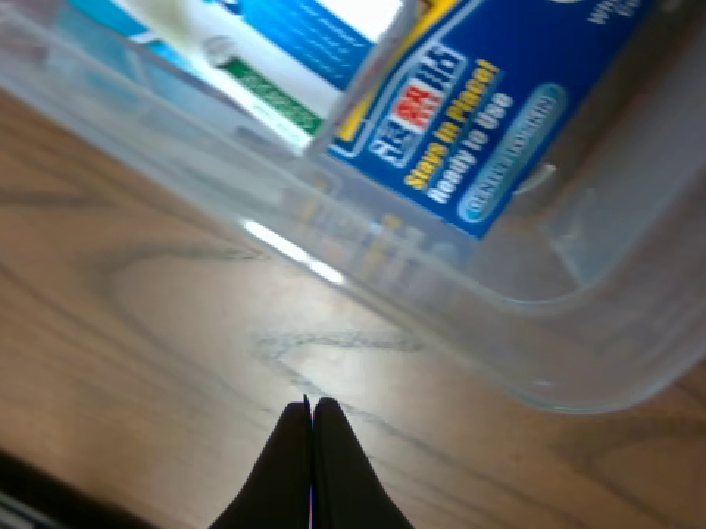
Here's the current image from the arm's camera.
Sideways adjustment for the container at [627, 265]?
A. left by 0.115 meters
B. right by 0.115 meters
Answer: B. right by 0.115 meters
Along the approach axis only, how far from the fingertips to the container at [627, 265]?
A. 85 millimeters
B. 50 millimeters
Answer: A. 85 millimeters
